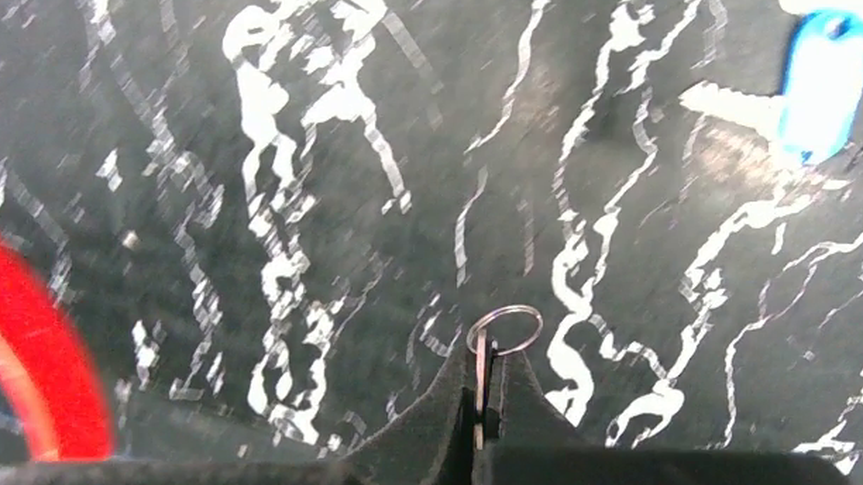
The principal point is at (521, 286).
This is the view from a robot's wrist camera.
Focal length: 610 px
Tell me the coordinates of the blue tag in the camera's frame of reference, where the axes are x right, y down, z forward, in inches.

(3.7, -2.9, 7.2)

